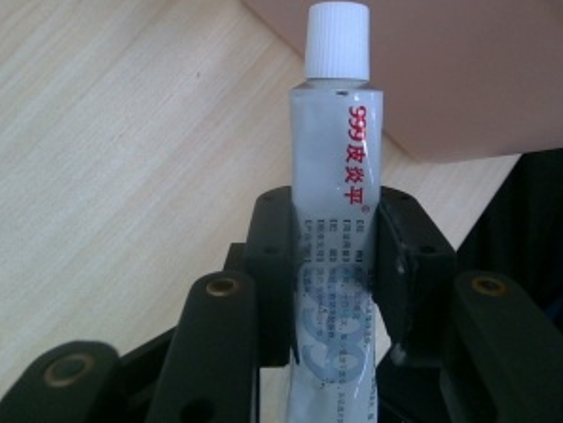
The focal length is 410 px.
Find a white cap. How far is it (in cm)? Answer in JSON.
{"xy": [334, 36], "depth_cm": 8.8}
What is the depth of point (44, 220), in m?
0.175
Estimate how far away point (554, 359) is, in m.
0.055
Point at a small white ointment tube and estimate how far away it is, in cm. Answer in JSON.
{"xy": [334, 186], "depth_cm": 9.2}
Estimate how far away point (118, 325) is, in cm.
18.2
